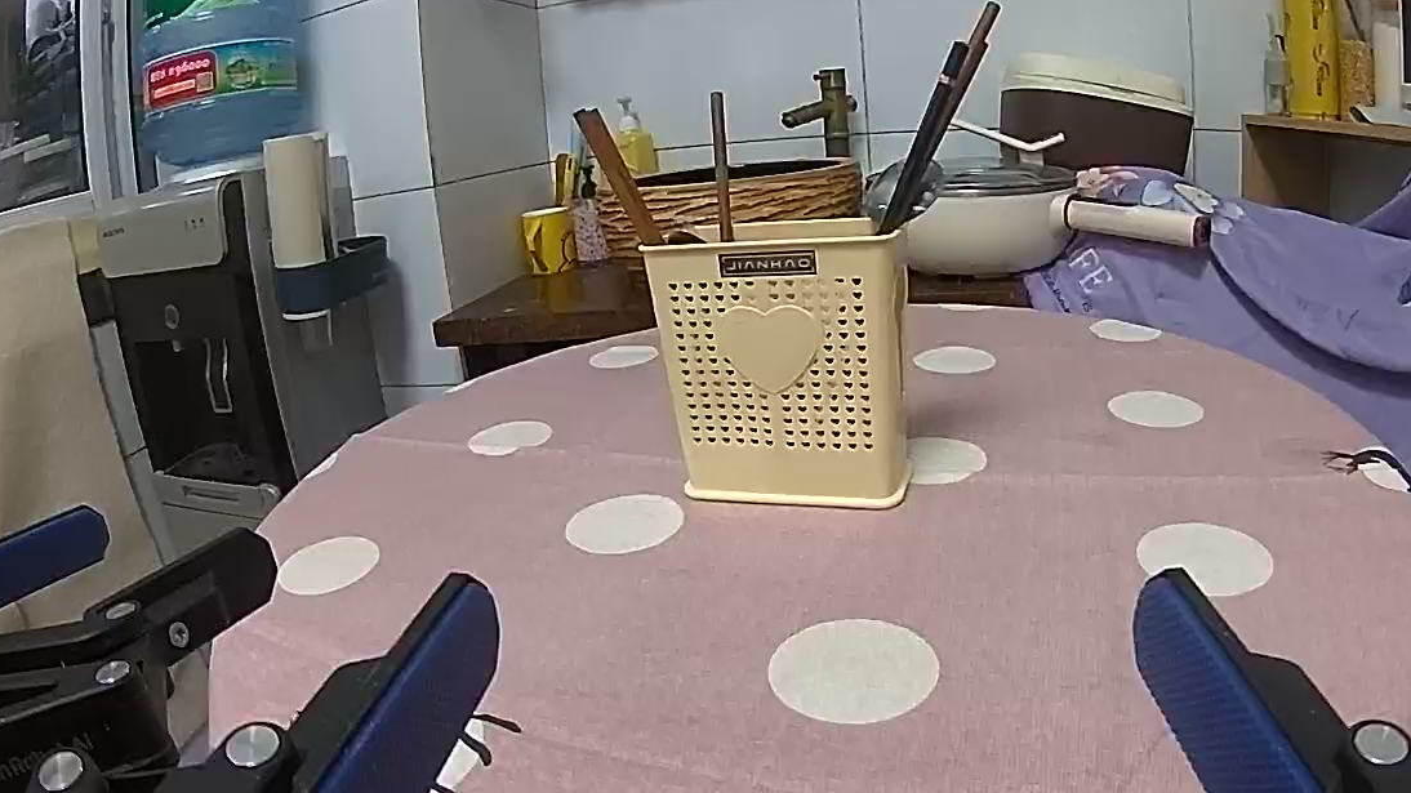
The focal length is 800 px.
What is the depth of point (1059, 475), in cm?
45.7
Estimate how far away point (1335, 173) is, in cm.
119.7
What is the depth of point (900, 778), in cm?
24.7
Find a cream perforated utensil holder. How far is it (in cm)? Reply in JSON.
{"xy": [774, 325], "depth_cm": 42.3}
